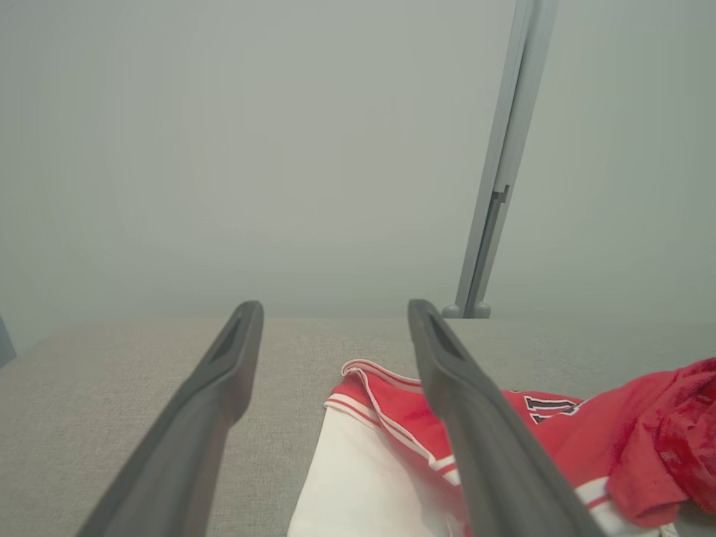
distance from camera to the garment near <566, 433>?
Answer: approx. 0.259 m
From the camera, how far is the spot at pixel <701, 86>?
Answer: approx. 0.706 m
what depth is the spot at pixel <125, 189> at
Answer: approx. 0.637 m
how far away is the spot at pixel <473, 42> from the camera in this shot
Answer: approx. 0.634 m
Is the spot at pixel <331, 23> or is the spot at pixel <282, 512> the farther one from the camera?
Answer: the spot at pixel <331, 23>
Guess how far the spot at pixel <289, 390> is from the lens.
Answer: approx. 0.344 m
